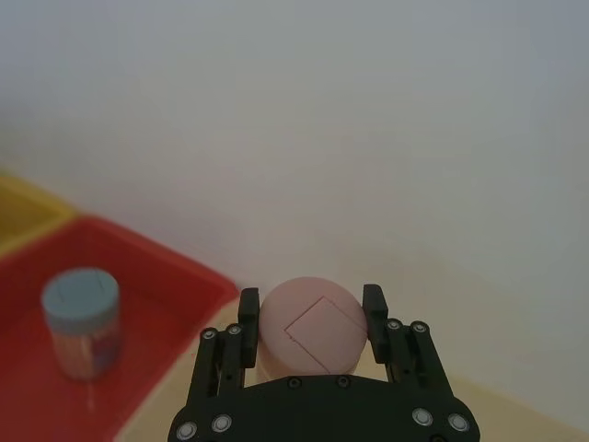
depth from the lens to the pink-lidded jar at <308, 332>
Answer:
14.6 centimetres, roughly.
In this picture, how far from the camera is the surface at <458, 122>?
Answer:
I'd say 21.7 centimetres.
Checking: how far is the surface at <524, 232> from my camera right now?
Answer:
Looks like 22.9 centimetres.
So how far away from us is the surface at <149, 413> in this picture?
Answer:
About 22.1 centimetres.
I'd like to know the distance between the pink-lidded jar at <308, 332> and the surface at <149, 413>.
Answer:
About 14.1 centimetres.
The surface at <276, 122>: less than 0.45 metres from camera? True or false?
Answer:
True.
